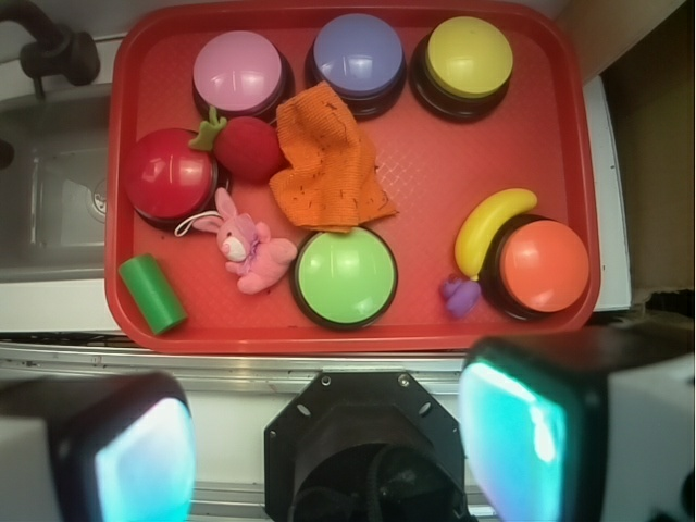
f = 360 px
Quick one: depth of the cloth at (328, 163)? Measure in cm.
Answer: 25 centimeters.
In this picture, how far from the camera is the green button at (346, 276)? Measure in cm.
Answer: It's roughly 26 centimeters from the lens.
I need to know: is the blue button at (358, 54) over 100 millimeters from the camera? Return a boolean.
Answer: True
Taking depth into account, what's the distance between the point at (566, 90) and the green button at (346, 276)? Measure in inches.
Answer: 10 inches
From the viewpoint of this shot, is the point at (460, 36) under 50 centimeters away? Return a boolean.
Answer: True
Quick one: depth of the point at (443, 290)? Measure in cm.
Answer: 28 centimeters.
